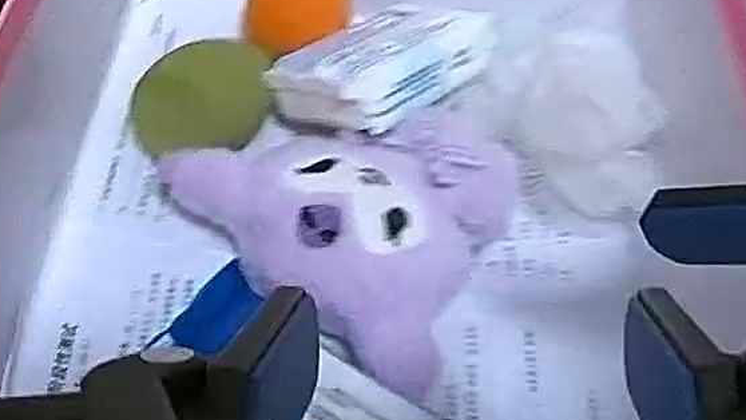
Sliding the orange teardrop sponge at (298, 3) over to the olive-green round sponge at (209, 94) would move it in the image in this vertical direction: down.
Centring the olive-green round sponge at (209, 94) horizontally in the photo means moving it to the right.
